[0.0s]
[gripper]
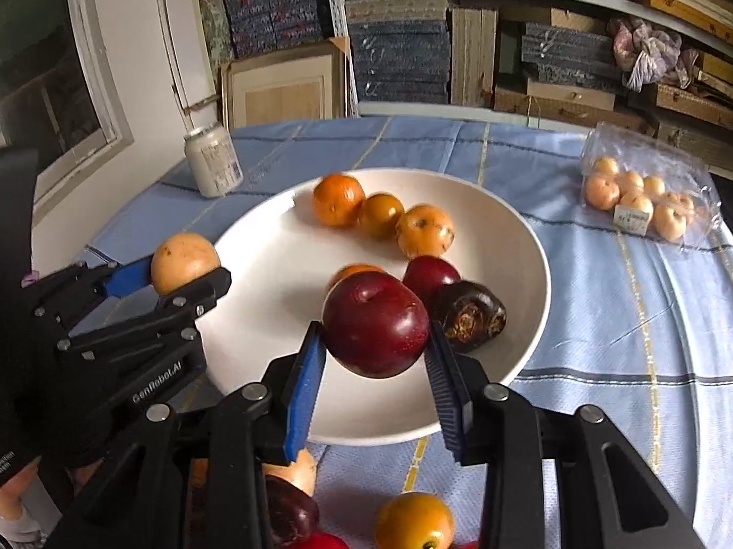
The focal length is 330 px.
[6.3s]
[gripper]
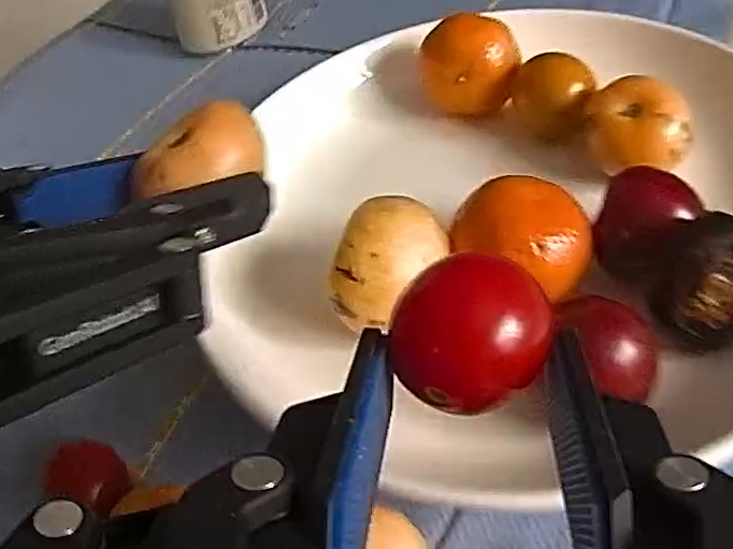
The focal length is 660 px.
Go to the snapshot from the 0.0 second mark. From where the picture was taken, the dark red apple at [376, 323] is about 102 millimetres away.
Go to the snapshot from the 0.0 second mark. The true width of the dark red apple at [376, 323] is 38 millimetres.
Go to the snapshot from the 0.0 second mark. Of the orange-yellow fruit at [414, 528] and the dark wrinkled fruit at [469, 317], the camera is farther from the dark wrinkled fruit.
